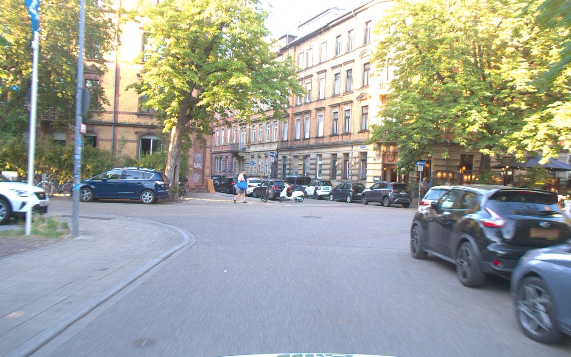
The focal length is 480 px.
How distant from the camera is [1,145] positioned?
965 inches

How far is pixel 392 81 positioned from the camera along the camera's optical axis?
31258mm

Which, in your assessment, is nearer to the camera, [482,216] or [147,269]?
[482,216]

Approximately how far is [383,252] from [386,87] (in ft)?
94.1

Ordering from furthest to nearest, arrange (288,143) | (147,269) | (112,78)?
1. (288,143)
2. (112,78)
3. (147,269)

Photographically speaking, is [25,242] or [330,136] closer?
[25,242]

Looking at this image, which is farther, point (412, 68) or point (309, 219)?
point (412, 68)

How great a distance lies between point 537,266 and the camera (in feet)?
16.2

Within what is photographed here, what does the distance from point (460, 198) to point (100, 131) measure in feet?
103

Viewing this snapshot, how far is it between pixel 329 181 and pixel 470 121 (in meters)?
15.8

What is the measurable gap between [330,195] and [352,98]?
9.05m

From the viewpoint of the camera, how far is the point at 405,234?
14.0 metres

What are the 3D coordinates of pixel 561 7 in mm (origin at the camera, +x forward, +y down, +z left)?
(3745, -1249, -2118)

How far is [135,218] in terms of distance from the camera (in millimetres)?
16129

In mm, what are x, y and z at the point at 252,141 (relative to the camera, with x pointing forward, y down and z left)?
(62247, -4175, 4950)

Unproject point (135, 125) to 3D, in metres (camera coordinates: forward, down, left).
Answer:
(34.83, -3.47, 11.21)

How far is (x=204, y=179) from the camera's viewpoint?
3720cm

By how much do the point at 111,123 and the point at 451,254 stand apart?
30.9 m

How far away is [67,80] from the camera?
78.4 feet

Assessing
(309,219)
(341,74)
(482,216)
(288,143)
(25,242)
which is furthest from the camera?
(288,143)

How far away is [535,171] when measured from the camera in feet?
102

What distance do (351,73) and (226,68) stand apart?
846 inches

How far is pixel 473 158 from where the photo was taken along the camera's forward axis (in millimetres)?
37719
